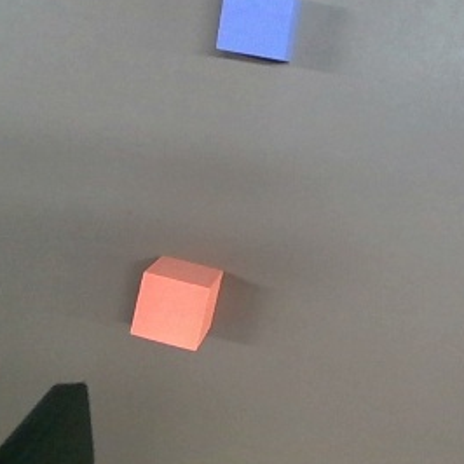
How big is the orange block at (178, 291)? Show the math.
Actual size ≈ 7.4 cm
Opposite edges: (166, 342), (186, 262)
Apparent size = √((186 − 166)² + (342 − 262)²) = 82 px
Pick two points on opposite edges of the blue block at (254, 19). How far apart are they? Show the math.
Actual size ≈ 6.3 cm
Opposite edges: (222, 13), (295, 27)
Apparent size = √((295 − 222)² + (27 − 13)²) = 74 px
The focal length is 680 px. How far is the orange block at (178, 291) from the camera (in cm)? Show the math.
Distance from the camera = focal length × actual size / apparent size = 680 × 7.4 / 82 = 61.4 cm
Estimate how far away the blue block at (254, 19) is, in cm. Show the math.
Distance from the camera = focal length × actual size / apparent size = 680 × 6.3 / 74 = 57.9 cm
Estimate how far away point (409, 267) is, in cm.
64.6
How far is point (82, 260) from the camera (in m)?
0.66
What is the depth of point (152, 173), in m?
0.65
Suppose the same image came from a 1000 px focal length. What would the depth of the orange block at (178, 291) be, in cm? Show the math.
Distance from the camera = focal length × actual size / apparent size = 1000 × 7.4 / 82 = 90.2 cm
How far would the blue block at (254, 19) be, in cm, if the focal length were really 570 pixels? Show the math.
Distance from the camera = focal length × actual size / apparent size = 570 × 6.3 / 74 = 48.5 cm
